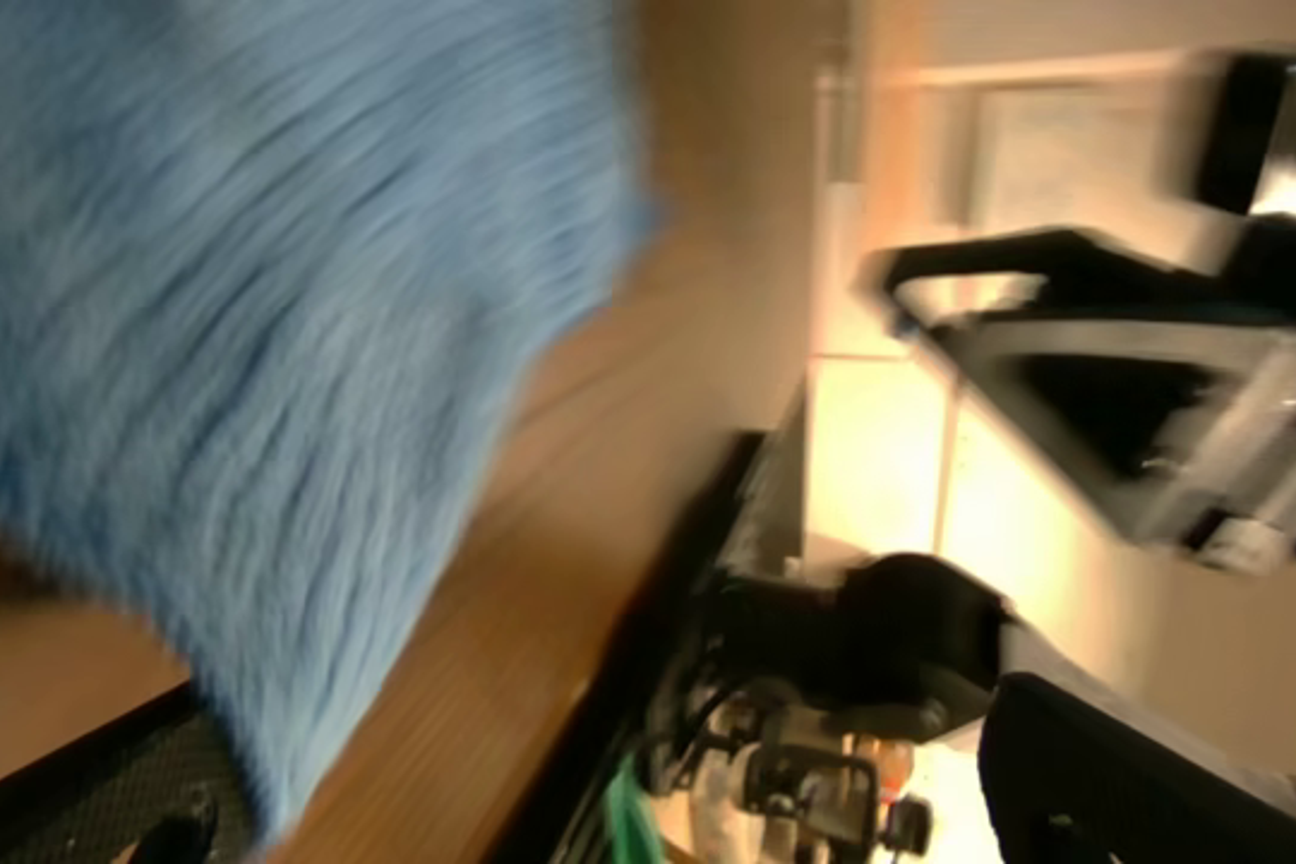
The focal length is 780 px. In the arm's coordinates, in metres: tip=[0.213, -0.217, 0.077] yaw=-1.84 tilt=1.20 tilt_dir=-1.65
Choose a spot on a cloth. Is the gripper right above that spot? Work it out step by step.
Cloth: pixel (241, 224)
Where the gripper would land: (91, 573)
Gap right in the image: about 0.040 m
Gap up in the image: about 0.056 m
Image right, in the arm's axes = (cos(yaw), sin(yaw)) = (cos(-1.84), sin(-1.84)) = (-0.266, -0.964)
Image up, in the arm's axes = (-sin(yaw), cos(yaw)) = (0.964, -0.266)
Move = gap right * image right + gap up * image up = 0.040 * (-0.266, -0.964) + 0.056 * (0.964, -0.266) = (0.043, -0.053) m
Goal = tip + move = (0.213, -0.217) + (0.043, -0.053) = (0.256, -0.270) m
Length of the move = sqrt(0.043^2 + (-0.053)^2) = 0.068 m
Lined up (within 0.02 m)? 0.068 >= 0.02, so no
